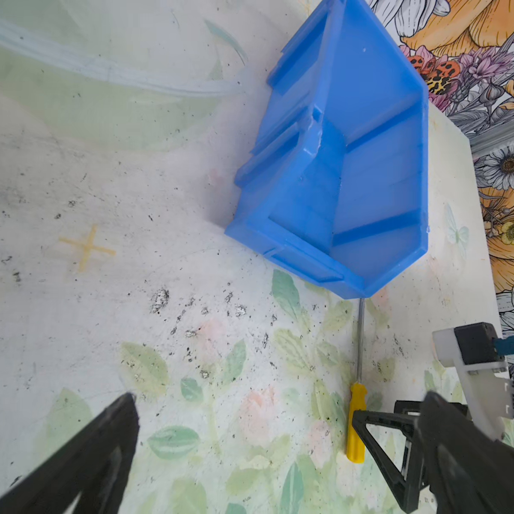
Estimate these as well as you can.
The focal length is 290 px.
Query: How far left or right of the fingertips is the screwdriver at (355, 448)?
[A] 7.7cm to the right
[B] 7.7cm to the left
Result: A
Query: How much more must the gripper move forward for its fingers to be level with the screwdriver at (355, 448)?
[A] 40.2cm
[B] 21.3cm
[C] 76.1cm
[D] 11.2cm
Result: D
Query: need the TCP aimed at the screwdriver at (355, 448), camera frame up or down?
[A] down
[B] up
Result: A
